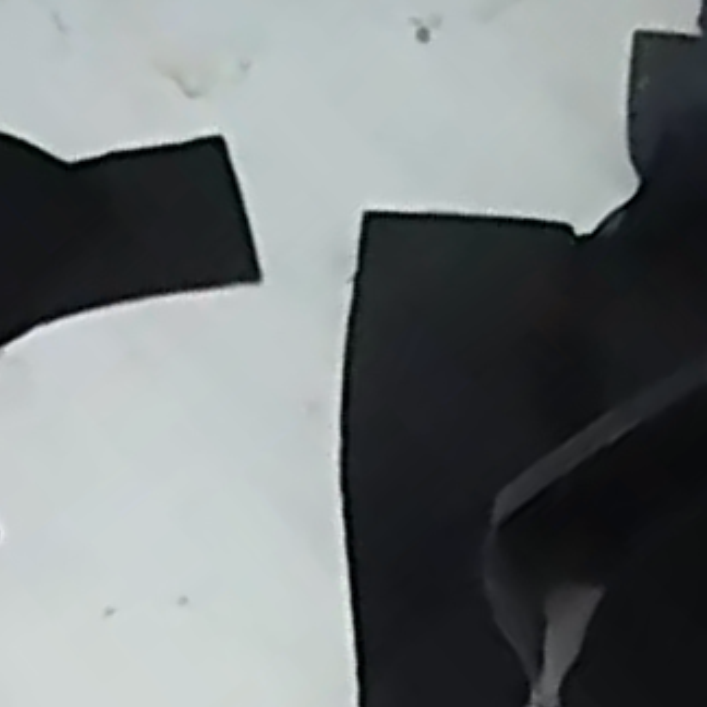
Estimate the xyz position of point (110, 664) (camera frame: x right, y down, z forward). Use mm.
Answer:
(-66, 85, 422)

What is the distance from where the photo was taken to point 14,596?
0.43 metres

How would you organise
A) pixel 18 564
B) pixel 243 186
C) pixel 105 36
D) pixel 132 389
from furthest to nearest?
pixel 105 36
pixel 243 186
pixel 132 389
pixel 18 564

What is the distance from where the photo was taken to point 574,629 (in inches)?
14.03

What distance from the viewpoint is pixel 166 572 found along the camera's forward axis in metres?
0.44

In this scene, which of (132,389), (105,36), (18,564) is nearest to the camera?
(18,564)

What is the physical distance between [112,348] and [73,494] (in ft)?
0.19

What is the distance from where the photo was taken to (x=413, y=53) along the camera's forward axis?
594 mm

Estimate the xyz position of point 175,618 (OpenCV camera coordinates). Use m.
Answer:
(-0.050, 0.074, 0.433)

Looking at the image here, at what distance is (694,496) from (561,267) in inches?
4.53

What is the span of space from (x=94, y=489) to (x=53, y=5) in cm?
23.3

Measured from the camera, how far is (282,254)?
52.3cm

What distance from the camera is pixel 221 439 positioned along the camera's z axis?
47.4 centimetres

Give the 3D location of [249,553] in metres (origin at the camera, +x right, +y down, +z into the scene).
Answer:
(-0.030, 0.057, 0.447)

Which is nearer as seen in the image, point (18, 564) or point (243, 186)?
point (18, 564)

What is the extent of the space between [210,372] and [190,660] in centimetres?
10.2

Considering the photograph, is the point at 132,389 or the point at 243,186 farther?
the point at 243,186

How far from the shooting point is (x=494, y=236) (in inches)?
18.49

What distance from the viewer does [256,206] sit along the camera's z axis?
536 millimetres

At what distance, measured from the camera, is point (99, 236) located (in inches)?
20.61

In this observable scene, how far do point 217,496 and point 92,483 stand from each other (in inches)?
1.47

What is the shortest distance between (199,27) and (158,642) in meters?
0.27
